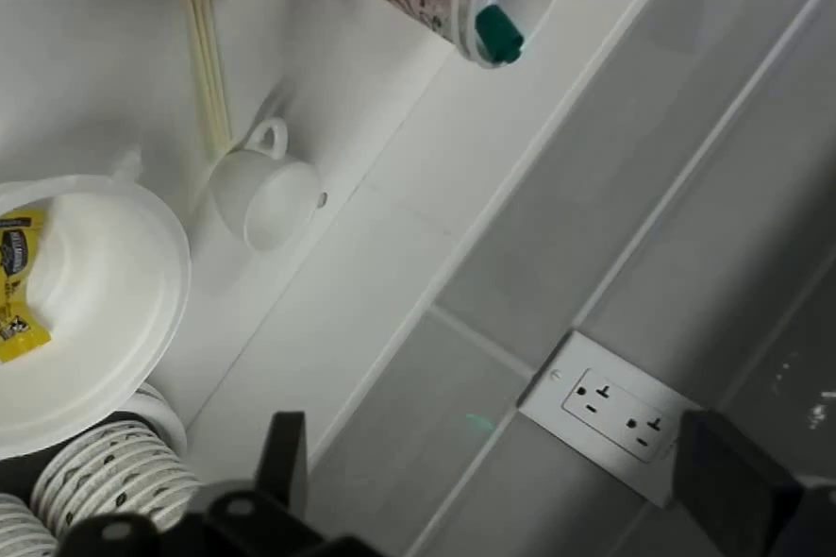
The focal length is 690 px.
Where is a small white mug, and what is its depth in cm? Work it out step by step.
Location: (266, 186)
Edges: (234, 151), (304, 225)
Apparent size = √((304 - 234)² + (225 - 151)²) = 102 px
Actual size ≈ 6.7 cm
Distance = focal length · actual size / apparent size = 690 · 6.7 / 102 = 45.3 cm
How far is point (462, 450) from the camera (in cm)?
75.4
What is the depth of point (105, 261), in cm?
39.3
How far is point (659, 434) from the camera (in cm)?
69.8
